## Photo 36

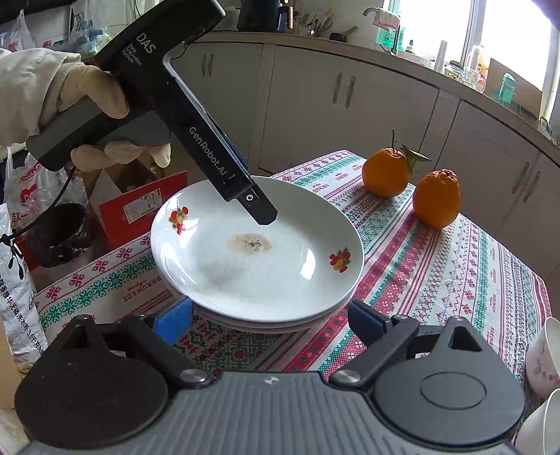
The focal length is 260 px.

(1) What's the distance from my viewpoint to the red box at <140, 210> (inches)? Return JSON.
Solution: {"result_in": 28.2}
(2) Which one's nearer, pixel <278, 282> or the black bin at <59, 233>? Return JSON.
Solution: {"result": "pixel <278, 282>"}
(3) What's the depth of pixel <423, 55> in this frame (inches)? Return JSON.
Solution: {"result_in": 38.1}
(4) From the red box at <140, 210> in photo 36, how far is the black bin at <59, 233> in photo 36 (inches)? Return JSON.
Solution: {"result_in": 14.1}
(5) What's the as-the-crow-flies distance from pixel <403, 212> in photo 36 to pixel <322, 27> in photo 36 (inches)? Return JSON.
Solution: {"result_in": 56.0}
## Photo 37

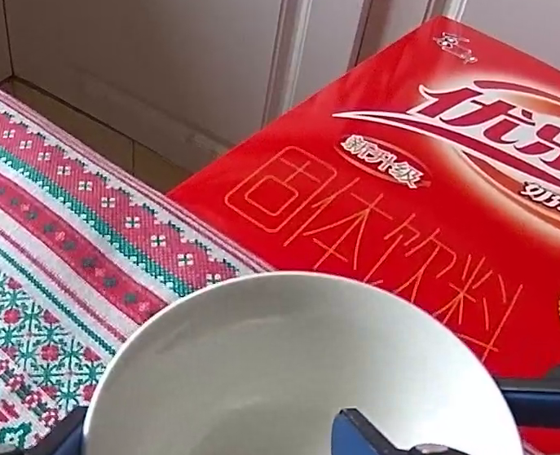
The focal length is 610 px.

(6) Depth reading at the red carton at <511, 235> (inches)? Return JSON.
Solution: {"result_in": 11.7}
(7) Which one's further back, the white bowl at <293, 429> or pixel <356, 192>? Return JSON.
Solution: {"result": "pixel <356, 192>"}
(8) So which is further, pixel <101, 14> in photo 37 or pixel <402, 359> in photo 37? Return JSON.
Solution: {"result": "pixel <101, 14> in photo 37"}
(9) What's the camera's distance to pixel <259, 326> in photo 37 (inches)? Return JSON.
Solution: {"result_in": 6.6}
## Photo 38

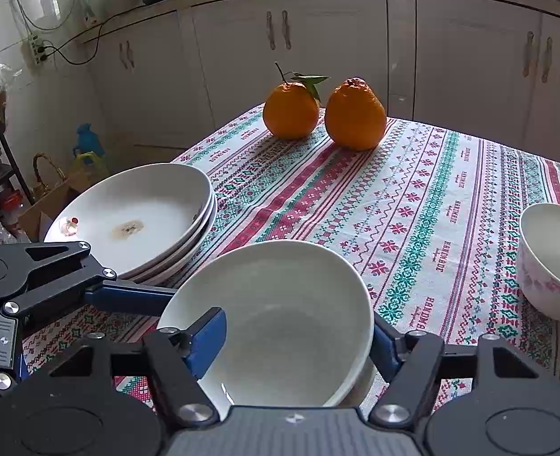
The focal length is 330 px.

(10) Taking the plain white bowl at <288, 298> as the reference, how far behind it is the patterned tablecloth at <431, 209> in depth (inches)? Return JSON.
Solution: {"result_in": 5.6}
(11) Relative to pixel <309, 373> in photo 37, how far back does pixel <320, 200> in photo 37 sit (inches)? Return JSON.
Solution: {"result_in": 4.6}
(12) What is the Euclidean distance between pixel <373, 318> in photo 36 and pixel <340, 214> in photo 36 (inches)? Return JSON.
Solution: {"result_in": 6.1}
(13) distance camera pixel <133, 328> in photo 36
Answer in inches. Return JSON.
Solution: {"result_in": 3.1}
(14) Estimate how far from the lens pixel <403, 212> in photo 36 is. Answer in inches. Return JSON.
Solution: {"result_in": 14.7}
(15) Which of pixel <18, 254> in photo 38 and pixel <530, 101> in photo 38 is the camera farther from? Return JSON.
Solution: {"result": "pixel <530, 101> in photo 38"}
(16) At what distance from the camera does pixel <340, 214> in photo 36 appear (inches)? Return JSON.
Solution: {"result_in": 9.9}
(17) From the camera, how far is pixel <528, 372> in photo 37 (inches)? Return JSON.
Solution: {"result_in": 9.4}
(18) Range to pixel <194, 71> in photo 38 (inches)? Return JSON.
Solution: {"result_in": 49.3}
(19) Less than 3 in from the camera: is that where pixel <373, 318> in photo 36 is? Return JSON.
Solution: {"result": false}
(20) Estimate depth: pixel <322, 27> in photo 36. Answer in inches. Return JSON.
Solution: {"result_in": 44.4}
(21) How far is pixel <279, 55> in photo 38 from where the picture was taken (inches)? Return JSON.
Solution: {"result_in": 41.5}
